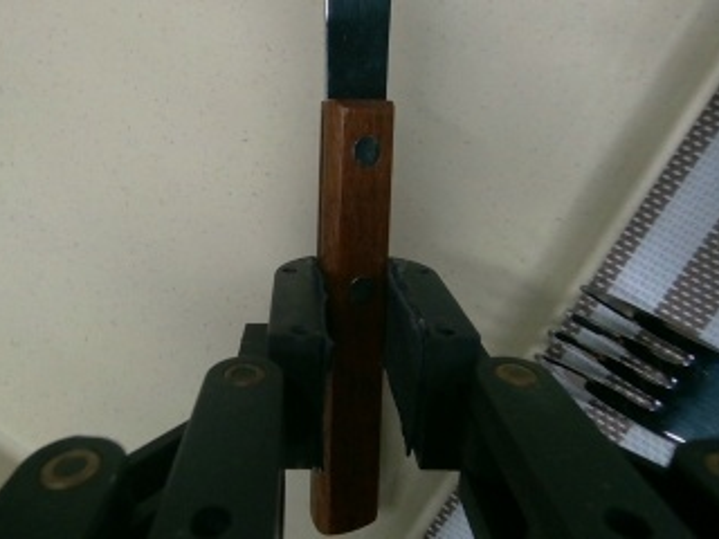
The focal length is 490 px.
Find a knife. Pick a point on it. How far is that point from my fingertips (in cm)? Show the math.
Where the fingertips would meet: pixel (347, 297), depth: about 11.2 cm
Knife: pixel (351, 337), depth: about 9.1 cm
Ahead = object depth - fingertip depth = 9.1 - 11.2 = -2.1 cm
Right of the fingertips: about -0.1 cm
Down from the fingertips: about 0.6 cm
Total distance = sqrt(ahead^2 + right^2 + down^2) = sqrt((-2.1)^2 + (-0.1)^2 + 0.6^2) = 2.2 cm
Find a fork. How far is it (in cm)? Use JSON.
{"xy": [663, 360], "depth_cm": 11.3}
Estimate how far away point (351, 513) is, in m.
0.097
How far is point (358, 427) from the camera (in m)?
0.094
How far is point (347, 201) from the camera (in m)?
0.086
